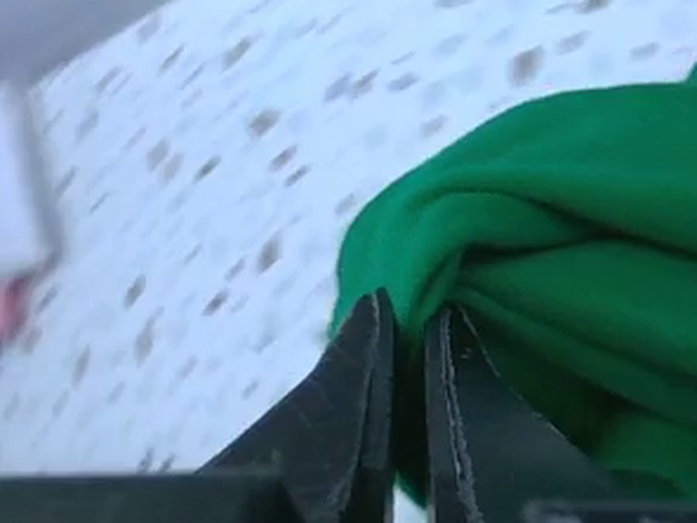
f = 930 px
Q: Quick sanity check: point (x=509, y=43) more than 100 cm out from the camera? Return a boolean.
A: false
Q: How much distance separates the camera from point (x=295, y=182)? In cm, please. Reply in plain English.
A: Approximately 67.0 cm.
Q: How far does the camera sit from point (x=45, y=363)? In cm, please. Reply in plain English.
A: 80.5 cm from the camera.
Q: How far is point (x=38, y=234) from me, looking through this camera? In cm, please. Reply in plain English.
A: The depth is 80.7 cm.
